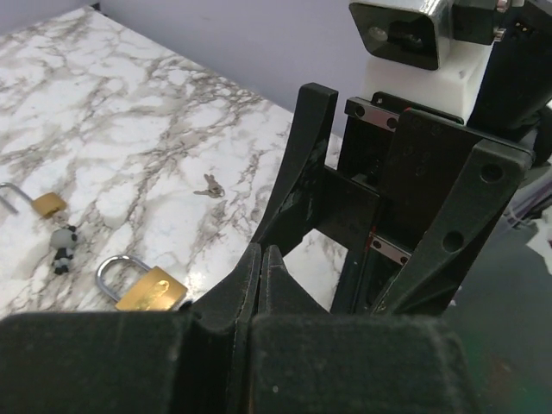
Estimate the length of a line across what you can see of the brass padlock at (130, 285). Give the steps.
Actual size ~ 10.3 cm
Endpoints: (96, 270), (177, 305)
Size in the image = sqrt((177 - 96)**2 + (305 - 270)**2) = 88 px
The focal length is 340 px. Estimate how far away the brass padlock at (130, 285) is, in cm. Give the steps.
Depth = focal length * actual size / size in the image = 340 * 10.3 / 88 = 39.8 cm
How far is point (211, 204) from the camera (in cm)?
51.2
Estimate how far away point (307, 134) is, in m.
0.189
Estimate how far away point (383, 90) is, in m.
0.182
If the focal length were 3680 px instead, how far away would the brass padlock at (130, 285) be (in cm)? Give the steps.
Depth = focal length * actual size / size in the image = 3680 * 10.3 / 88 = 430.7 cm
